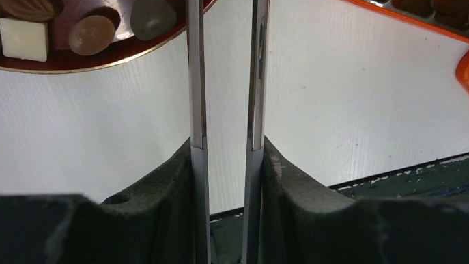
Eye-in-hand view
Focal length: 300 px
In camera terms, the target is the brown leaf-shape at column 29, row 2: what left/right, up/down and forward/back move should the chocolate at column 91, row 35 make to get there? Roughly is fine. Left 3cm; up 2cm; back 2cm
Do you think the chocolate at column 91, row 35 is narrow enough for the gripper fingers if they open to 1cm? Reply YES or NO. NO
